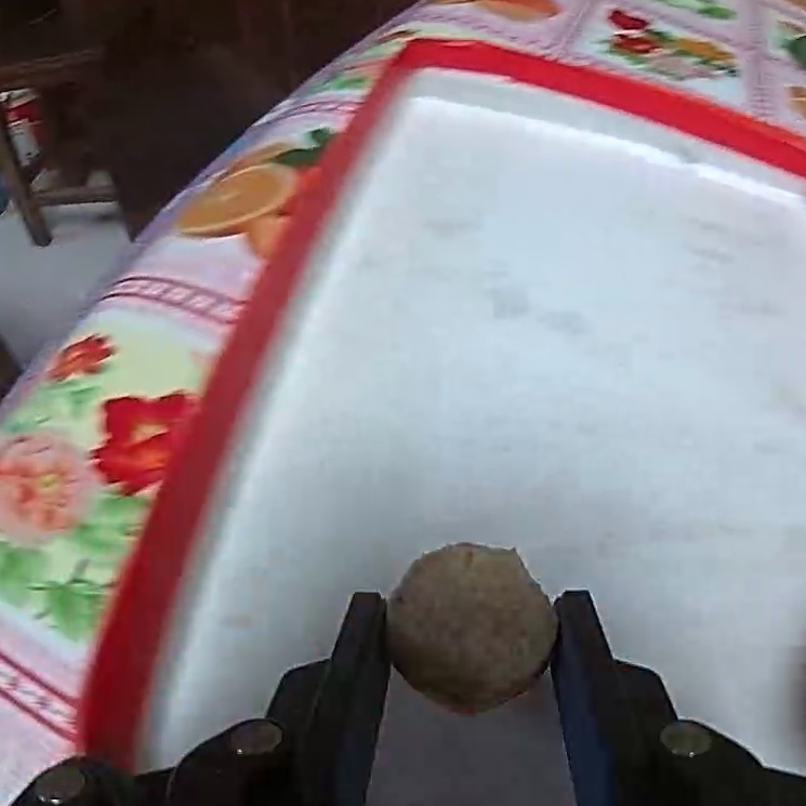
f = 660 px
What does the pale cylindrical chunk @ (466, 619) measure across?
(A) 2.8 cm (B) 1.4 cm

A

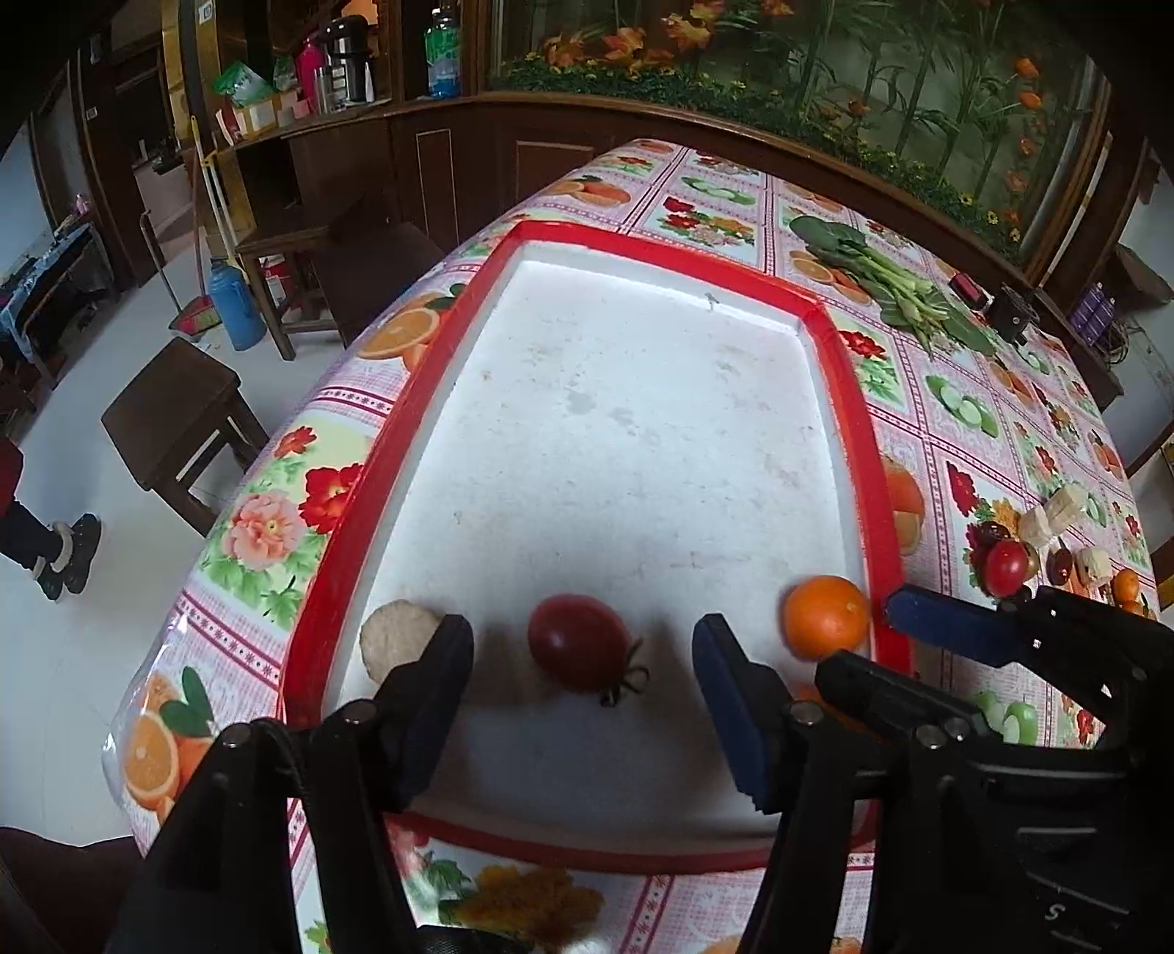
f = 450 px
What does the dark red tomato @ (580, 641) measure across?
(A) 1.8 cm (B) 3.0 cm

B

